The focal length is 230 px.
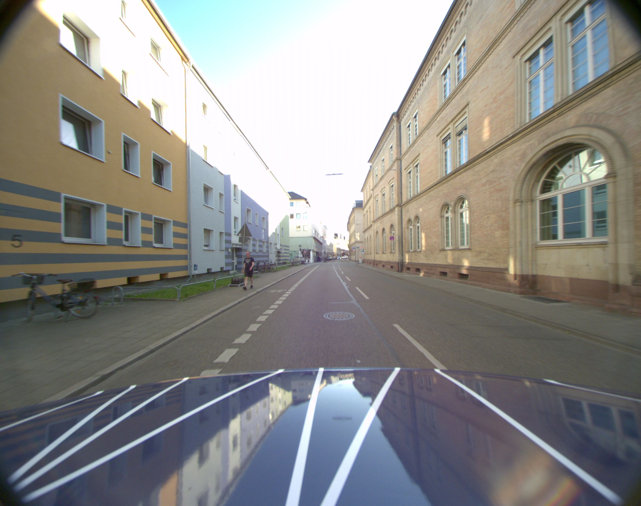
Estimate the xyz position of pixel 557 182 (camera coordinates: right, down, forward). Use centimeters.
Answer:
(758, -234, 723)

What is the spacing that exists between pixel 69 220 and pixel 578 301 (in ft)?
51.0

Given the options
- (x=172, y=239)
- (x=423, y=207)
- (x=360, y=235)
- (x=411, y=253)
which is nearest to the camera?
(x=172, y=239)

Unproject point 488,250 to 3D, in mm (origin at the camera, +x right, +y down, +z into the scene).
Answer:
(7180, -220, 9686)

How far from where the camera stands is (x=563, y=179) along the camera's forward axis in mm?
7241

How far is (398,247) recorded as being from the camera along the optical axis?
20.0 meters

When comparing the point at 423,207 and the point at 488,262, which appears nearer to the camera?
the point at 488,262

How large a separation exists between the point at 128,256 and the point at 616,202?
579 inches

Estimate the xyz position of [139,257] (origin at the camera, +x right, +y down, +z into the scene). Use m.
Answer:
(-7.24, 0.08, 8.94)

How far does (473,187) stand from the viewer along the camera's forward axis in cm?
1053

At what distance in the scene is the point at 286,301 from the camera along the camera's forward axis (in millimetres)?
8560

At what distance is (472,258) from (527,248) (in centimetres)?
275

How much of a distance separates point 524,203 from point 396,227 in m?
12.7

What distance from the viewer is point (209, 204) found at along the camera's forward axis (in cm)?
1482

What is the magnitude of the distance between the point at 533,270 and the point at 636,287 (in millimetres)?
2881

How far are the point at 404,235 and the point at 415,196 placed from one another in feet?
12.2

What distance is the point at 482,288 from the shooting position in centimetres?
983

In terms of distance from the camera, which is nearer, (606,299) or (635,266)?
(635,266)

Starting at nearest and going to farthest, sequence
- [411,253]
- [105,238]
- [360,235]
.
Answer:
[105,238] < [411,253] < [360,235]

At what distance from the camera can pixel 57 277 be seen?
20.2 feet

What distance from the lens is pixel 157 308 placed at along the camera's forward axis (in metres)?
6.97

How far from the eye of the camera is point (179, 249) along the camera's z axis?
11497 mm

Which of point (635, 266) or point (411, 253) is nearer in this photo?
point (635, 266)
